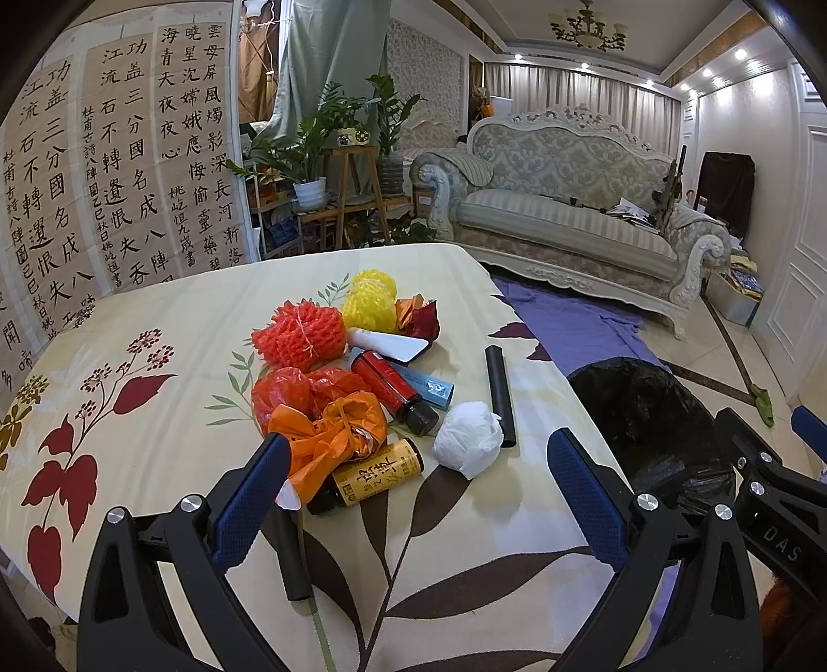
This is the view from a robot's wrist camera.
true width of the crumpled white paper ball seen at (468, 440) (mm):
38
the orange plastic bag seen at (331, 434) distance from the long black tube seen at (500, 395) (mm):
126
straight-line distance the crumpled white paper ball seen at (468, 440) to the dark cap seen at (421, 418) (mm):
40
